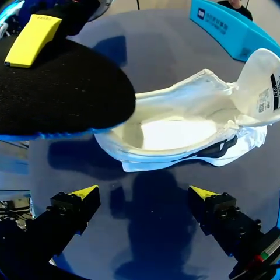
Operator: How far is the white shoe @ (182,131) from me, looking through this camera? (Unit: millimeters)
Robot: I'd say 172 millimeters.
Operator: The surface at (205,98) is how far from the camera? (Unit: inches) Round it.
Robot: About 5 inches from the camera.
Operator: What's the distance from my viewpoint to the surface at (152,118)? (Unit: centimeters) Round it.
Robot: I'd say 17 centimeters.
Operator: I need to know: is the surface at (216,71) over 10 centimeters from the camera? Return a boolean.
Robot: true
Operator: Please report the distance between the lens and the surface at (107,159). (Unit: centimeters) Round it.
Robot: Around 20 centimeters.
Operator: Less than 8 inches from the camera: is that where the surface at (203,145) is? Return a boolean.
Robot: true
